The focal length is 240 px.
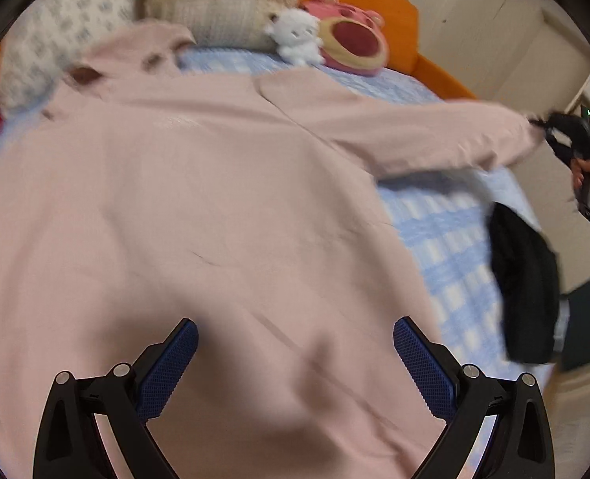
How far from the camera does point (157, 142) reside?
194mm

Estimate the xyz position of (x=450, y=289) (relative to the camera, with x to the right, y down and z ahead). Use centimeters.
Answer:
(18.6, 5.7, 24.3)

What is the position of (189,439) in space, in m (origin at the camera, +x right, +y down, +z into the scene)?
(-0.063, 0.118, 0.097)

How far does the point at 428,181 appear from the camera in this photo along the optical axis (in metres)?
0.34

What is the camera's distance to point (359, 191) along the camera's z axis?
19.8 centimetres

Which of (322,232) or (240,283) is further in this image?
(322,232)

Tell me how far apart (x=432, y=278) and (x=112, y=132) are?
39.3 cm

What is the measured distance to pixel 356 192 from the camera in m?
0.20

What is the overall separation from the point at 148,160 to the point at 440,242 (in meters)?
0.34

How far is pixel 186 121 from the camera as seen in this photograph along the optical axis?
0.718 ft

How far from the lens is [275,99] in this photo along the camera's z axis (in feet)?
0.81

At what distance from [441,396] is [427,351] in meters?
0.02

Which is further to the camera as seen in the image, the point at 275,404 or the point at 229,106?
the point at 229,106

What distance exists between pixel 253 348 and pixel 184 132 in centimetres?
21.0

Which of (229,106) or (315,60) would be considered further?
(315,60)

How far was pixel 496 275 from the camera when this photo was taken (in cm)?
27.4

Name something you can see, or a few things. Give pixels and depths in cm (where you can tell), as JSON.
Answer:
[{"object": "white plush", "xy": [294, 33]}, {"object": "large pink hooded jacket", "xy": [211, 198], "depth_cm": 18.1}, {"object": "black garment", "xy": [526, 280]}]

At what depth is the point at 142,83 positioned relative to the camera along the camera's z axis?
0.24 meters
